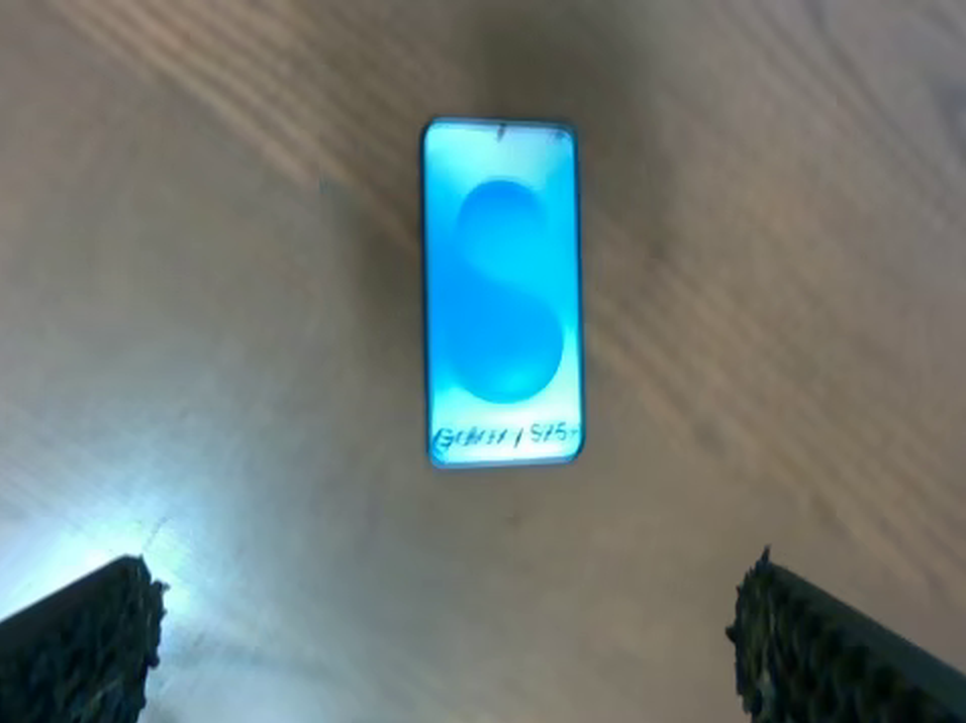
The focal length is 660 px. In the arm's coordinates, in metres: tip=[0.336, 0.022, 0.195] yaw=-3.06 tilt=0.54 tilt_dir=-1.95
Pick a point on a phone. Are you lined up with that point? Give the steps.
Phone: pixel (504, 293)
Going straight down, the gripper lands at: (334, 447)
Gap right in the image ≈ 0.076 m
Gap up in the image ≈ 0.070 m
Image right, in the arm's axes = (cos(yaw), sin(yaw)) = (cos(-3.06), sin(-3.06)) = (-0.997, -0.082)
Image up, in the arm's axes = (-sin(yaw), cos(yaw)) = (0.082, -0.997)
Move = gap right × image right + gap up × image up = 0.076 × (-0.997, -0.082) + 0.070 × (0.082, -0.997) = (-0.070, -0.076) m
Goal = tip + move = (0.336, 0.022) + (-0.070, -0.076) = (0.266, -0.054) m
Distance to move = √((-0.070)² + (-0.076)²) = 0.103 m
Lined up (within 0.02 m)? 0.103 ≥ 0.02, so no
